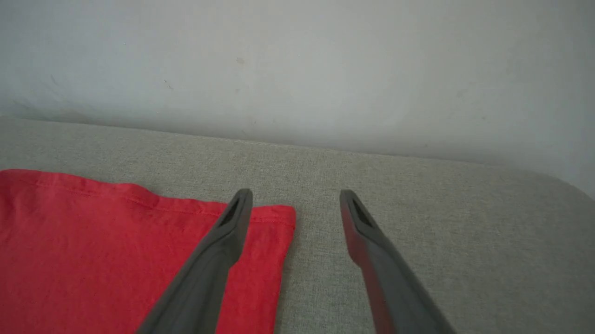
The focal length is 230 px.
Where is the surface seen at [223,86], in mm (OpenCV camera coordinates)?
(-99, -108, 315)

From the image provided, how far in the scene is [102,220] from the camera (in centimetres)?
21.6

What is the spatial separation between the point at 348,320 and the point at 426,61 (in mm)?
252

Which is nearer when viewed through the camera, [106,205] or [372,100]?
[106,205]

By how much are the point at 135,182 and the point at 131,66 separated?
17.5cm

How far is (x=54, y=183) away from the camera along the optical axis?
24.1 centimetres

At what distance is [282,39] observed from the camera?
0.795 ft

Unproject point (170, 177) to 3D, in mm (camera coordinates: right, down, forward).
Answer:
(-136, 13, 249)

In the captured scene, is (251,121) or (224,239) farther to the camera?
(251,121)

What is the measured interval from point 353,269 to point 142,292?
0.170m

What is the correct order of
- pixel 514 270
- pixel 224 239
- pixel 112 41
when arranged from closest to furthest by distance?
pixel 224 239, pixel 514 270, pixel 112 41

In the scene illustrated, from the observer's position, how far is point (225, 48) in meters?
0.262

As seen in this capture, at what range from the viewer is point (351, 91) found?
28.4 cm

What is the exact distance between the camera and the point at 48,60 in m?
0.321

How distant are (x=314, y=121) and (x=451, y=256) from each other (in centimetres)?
23.2

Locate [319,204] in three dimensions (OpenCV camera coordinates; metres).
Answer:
(0.023, 0.038, 0.227)

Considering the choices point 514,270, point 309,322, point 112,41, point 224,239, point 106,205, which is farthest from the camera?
point 112,41

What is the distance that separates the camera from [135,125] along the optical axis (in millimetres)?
435

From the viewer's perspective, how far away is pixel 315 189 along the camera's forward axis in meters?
0.238

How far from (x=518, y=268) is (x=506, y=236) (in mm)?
29

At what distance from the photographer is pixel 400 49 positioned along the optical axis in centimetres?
22.9

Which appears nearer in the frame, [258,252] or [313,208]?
[258,252]

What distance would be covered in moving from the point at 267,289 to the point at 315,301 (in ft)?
0.125
